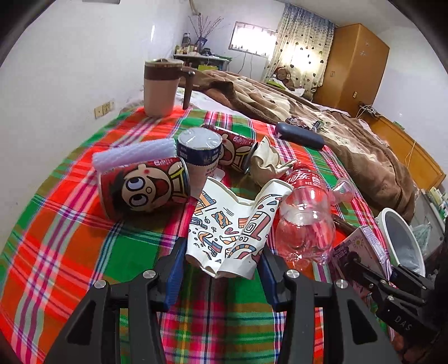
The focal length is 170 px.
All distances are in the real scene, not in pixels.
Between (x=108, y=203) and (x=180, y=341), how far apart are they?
0.13 metres

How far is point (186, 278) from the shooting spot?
129 millimetres

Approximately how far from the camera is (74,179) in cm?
17.1

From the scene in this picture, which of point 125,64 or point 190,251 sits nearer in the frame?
point 190,251

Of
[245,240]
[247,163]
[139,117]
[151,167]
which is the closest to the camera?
[245,240]

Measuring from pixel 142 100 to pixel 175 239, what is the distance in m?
0.60

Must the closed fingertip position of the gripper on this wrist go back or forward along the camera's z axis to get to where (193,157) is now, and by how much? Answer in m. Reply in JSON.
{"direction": "forward", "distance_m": 0.035}

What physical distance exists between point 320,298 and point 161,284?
0.07 metres

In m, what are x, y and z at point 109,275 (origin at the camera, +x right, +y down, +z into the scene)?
(-0.094, 0.067, 0.111)

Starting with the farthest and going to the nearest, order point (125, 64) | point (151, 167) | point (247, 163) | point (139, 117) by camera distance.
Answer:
point (125, 64) > point (139, 117) > point (247, 163) > point (151, 167)

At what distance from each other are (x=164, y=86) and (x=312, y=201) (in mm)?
342

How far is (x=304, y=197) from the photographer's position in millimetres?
152

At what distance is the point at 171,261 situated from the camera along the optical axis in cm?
8.7

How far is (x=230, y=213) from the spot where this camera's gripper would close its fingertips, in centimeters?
2.7

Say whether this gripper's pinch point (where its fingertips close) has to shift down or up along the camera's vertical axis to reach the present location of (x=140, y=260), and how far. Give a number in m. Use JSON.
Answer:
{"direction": "down", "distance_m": 0.021}

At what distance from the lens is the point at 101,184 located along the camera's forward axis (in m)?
0.12

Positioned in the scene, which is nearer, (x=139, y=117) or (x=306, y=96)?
(x=139, y=117)

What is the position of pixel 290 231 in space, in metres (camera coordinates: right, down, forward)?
(0.058, 0.030, 0.136)

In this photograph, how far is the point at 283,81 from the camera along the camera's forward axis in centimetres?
196.9

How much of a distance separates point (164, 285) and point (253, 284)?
0.303ft

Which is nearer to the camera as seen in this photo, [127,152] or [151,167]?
[151,167]

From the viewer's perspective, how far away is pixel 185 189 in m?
0.16

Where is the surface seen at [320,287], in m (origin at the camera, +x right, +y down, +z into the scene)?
(0.049, 0.045, 0.066)

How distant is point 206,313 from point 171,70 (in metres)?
0.39

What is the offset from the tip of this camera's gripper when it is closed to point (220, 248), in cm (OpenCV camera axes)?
(0.0, -0.2, -2.7)

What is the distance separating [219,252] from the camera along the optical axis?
0.334 ft

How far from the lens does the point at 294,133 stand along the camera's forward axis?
371 millimetres
